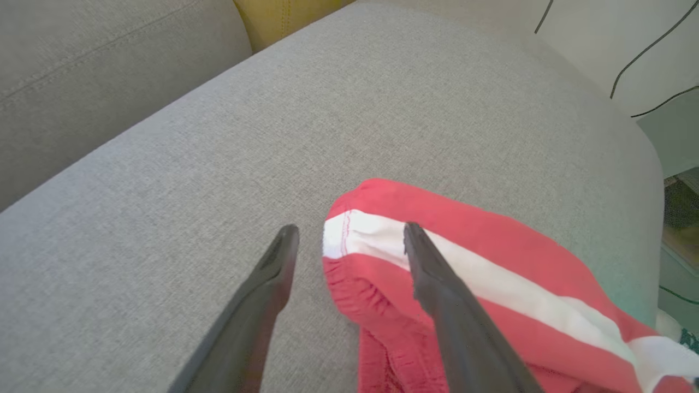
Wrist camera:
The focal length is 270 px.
### between the point at (633, 130) and the point at (86, 36) which is further from camera
The point at (633, 130)

### What distance is the point at (145, 209) from the camera at? Use cm.
16.3 cm

### Depth check: is the point at (125, 148) in front of the point at (111, 356) from the camera's point of view? Answer yes or no.
No

### Determine whether the point at (324, 136) is located at a distance greater than 36 cm from the camera. Answer yes or no.
No

### Depth to the point at (382, 39), please. Use cm.
28.9 cm

